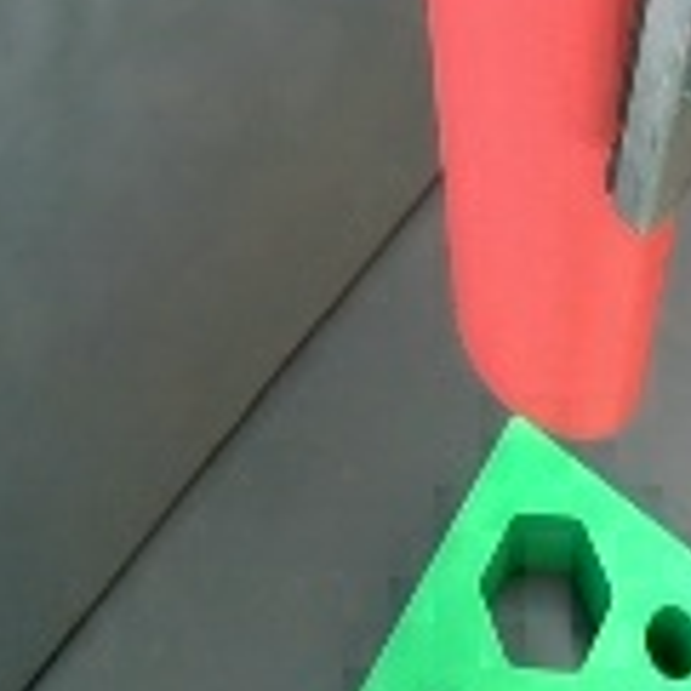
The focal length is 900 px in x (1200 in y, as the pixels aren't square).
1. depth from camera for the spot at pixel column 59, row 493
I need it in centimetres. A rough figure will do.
43 cm
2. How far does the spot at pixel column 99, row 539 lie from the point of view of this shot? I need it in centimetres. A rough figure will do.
44 cm
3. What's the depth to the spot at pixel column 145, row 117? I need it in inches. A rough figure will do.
17 in
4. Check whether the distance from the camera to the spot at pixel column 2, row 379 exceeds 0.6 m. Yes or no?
no
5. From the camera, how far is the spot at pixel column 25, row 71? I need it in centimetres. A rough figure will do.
41 cm
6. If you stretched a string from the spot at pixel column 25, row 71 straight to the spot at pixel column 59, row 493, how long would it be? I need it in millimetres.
143 mm
